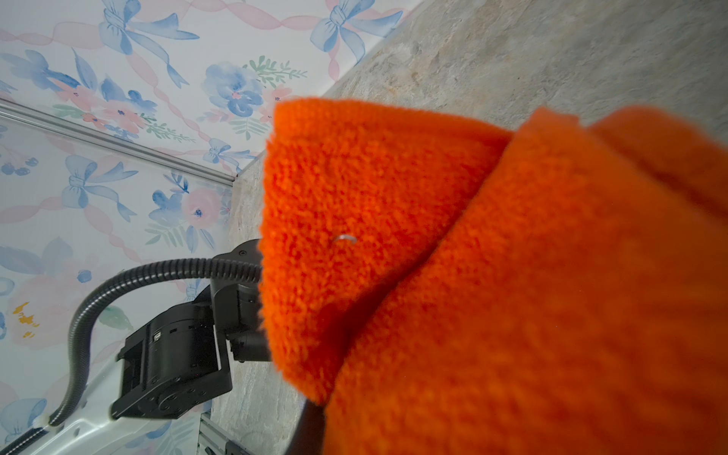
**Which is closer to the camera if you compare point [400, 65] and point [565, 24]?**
Looks like point [565, 24].

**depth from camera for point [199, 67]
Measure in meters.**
Roughly 0.570 m.

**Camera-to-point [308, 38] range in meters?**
Around 0.512 m.

